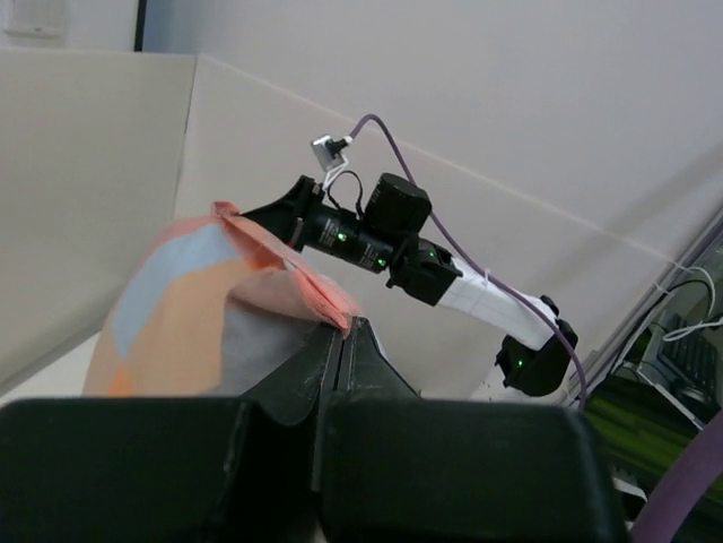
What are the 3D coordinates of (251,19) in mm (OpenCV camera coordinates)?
(-209, -483, 832)

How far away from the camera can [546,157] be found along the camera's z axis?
0.799 meters

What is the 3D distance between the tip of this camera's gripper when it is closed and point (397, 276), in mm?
407

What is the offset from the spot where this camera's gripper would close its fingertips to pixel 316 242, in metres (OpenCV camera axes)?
(-0.049, -0.057, 0.394)

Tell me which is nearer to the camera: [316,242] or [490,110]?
[316,242]

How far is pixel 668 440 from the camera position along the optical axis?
93.3 centimetres

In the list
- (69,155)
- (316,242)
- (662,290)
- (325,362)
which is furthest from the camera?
(662,290)

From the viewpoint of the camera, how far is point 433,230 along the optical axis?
2.999ft

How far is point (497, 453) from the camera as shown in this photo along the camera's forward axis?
0.106ft

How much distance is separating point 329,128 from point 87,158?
43.3 cm

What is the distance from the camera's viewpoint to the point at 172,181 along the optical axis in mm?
1016

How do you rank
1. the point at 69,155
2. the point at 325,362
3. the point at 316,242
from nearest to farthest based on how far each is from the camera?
the point at 325,362 < the point at 316,242 < the point at 69,155

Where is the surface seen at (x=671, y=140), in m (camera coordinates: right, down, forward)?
(0.517, -0.224, 0.731)

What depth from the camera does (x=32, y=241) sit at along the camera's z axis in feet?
2.279

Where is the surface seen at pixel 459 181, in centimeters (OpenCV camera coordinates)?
(19.0, -18.2, 86.2)

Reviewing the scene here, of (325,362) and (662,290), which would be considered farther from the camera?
(662,290)

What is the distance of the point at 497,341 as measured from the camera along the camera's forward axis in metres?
0.991

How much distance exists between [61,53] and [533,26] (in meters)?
0.710

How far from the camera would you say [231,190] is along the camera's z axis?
101.5cm

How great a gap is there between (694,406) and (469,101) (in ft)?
2.343

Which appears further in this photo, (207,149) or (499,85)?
(207,149)

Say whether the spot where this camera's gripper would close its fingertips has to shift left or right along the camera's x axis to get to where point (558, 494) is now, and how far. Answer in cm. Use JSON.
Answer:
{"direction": "right", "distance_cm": 2.0}

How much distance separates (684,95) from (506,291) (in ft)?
1.472

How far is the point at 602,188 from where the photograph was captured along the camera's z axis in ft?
2.607

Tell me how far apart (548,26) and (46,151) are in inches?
31.43

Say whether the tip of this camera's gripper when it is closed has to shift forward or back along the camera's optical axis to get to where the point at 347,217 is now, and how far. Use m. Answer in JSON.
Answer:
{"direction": "forward", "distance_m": 0.401}

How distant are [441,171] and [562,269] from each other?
1.023ft
